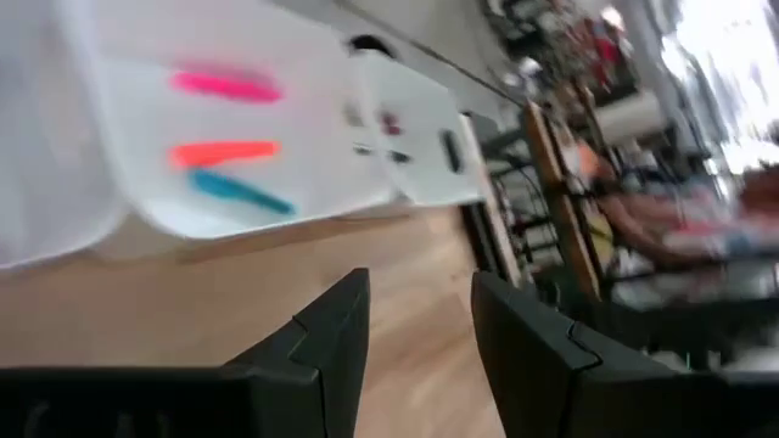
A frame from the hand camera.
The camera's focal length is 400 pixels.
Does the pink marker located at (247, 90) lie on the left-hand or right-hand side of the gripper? From what I can see, left.
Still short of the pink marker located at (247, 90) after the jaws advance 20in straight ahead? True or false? false
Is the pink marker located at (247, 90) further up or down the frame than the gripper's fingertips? The pink marker located at (247, 90) is further up in the frame.
